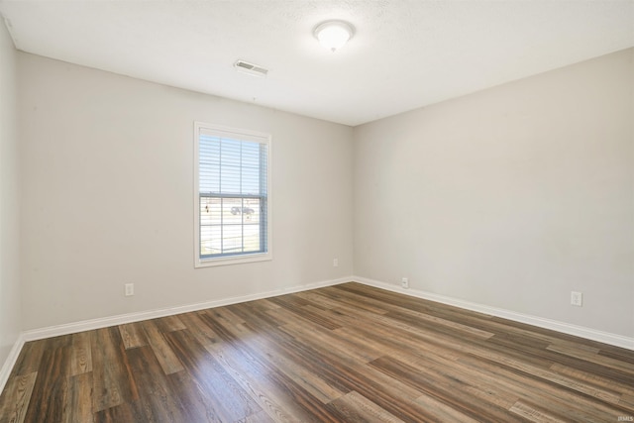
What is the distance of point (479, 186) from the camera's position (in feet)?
12.3

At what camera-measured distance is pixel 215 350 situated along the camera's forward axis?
107 inches

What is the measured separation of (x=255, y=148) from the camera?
434 cm

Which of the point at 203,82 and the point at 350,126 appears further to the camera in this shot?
the point at 350,126

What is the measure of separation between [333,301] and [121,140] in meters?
3.06

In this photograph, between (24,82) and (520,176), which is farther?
(520,176)

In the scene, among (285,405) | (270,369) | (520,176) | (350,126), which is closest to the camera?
(285,405)

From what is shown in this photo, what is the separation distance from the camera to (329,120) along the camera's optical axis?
5.05 m

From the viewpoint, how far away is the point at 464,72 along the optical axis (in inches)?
127

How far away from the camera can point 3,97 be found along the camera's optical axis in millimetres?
2281

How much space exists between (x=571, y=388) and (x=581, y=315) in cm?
121

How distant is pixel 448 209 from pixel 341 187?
178 centimetres

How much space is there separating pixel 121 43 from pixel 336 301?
3527 millimetres

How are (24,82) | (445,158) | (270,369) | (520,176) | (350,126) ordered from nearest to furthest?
1. (270,369)
2. (24,82)
3. (520,176)
4. (445,158)
5. (350,126)

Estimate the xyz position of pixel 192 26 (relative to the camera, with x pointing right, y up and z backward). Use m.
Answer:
(-0.95, 1.41, -2.44)

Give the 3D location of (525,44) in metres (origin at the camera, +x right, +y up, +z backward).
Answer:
(1.74, 1.40, -2.67)

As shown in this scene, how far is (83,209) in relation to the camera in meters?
3.12

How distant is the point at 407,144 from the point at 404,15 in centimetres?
239

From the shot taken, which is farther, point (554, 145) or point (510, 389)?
point (554, 145)

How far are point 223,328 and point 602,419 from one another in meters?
2.91

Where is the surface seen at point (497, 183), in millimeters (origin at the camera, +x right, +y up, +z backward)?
(2029, 311, -3594)

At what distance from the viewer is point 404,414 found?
1849mm

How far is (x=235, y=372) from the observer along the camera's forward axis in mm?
2336
